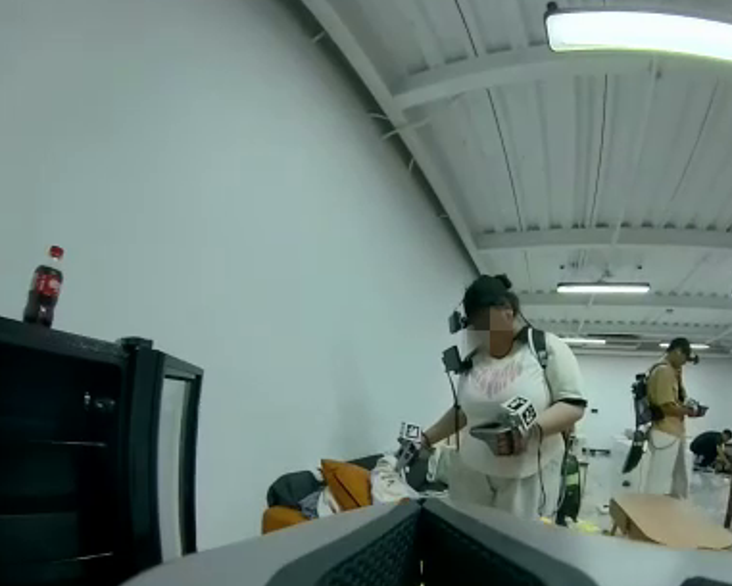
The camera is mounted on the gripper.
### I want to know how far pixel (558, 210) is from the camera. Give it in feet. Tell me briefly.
Close to 8.1 feet.

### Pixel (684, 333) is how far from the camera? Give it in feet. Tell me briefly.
Roughly 10.6 feet from the viewpoint.

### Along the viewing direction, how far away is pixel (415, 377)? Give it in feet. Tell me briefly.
Approximately 6.9 feet.

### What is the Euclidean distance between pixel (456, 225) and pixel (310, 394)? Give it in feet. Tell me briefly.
~7.0 feet

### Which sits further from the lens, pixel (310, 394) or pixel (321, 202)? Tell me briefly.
Probably pixel (321, 202).

